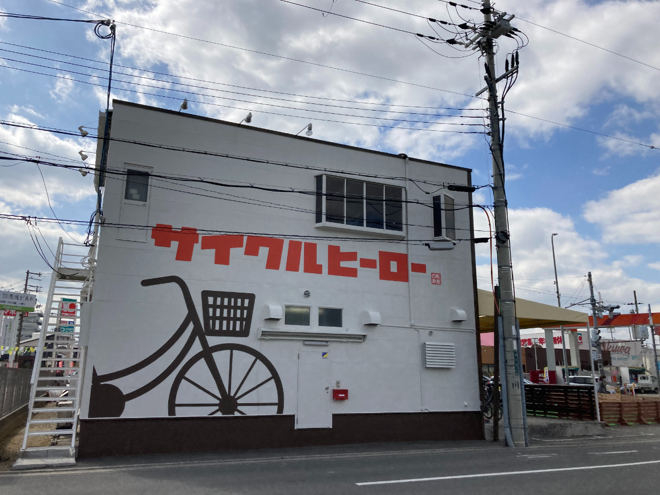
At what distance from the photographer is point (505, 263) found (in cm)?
1462

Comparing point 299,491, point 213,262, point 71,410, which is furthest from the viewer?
point 213,262

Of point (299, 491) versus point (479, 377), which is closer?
point (299, 491)

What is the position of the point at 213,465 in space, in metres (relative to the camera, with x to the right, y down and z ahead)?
(-2.38, 4.43, 10.41)

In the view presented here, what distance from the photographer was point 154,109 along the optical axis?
1301 centimetres

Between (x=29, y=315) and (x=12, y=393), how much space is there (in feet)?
143

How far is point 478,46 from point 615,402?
1478 centimetres

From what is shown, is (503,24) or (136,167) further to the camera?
(503,24)

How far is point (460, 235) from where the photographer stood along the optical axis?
16.5m

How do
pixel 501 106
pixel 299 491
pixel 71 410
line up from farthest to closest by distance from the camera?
1. pixel 501 106
2. pixel 71 410
3. pixel 299 491

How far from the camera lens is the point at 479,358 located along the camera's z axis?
1575 cm

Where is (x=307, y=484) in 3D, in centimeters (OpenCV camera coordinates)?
(-38, 399, 859)

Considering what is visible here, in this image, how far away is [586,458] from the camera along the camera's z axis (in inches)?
464

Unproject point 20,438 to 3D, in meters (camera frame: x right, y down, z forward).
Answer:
(-8.30, 5.11, 13.73)

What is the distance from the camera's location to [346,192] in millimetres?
15141

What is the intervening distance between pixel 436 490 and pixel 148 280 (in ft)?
25.9

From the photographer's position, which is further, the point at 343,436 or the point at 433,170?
the point at 433,170

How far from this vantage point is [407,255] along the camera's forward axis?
15508mm

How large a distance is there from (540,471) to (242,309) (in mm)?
7563

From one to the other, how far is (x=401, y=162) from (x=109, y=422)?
10757mm

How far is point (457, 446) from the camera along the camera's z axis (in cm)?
1376

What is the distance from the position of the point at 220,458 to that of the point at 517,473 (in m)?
6.16

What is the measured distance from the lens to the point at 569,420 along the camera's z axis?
17.9 metres
